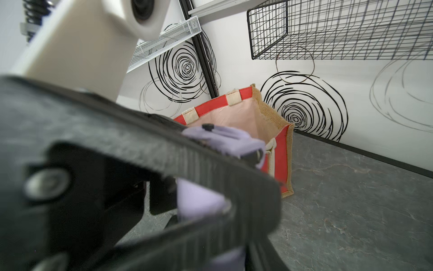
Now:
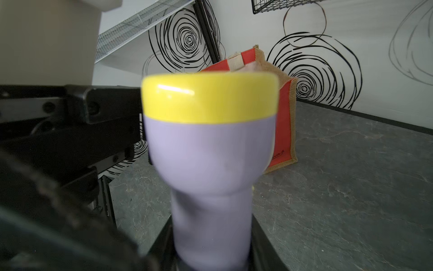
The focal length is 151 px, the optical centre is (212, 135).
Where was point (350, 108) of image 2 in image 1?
[339, 141]
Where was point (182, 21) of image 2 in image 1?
[181, 51]
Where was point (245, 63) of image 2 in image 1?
[242, 98]
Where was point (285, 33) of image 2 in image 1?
[277, 70]
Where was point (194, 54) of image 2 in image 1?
[191, 81]
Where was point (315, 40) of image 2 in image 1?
[305, 79]
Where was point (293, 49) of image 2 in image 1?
[285, 84]
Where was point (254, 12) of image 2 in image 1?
[253, 58]
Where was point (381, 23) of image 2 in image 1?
[362, 72]
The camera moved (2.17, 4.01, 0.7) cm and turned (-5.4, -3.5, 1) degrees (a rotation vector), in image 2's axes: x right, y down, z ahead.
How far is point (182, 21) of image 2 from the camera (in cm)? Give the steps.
In image 1: (181, 51)
Lens distortion: small, but non-square pixels can throw off triangulation
Estimated depth ≈ 64.2 cm
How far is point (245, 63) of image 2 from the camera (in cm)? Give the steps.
In image 1: (242, 98)
Lens distortion: small, but non-square pixels can throw off triangulation
Estimated depth ≈ 39.7 cm
